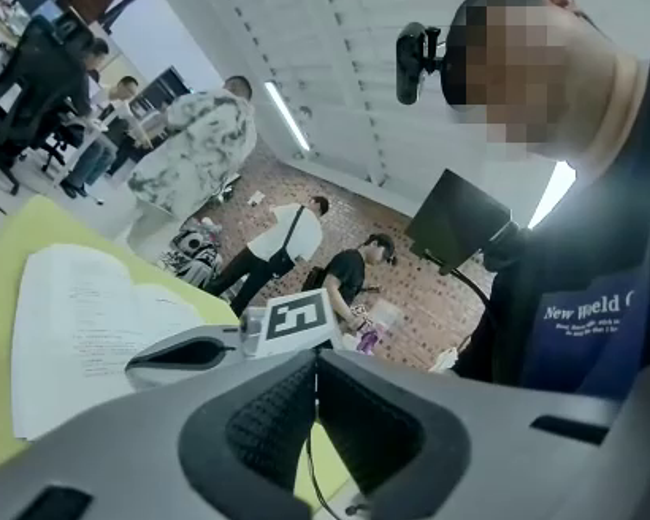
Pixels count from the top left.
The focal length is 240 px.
camera range to the spot at (x=393, y=346) (m) = 2.46
estimated depth of the spot at (x=490, y=178) (m) = 2.03
the spot at (x=365, y=48) distance to camera (m) = 1.73
distance camera to the spot at (x=381, y=103) (m) = 2.27
the spot at (x=256, y=194) depth from viewpoint (m) = 4.34
depth to the spot at (x=224, y=56) (m) = 2.63
distance from the spot at (x=381, y=103) to the spot at (x=357, y=13) (m) = 0.98
the spot at (x=357, y=13) distance from viewpoint (m) = 1.43
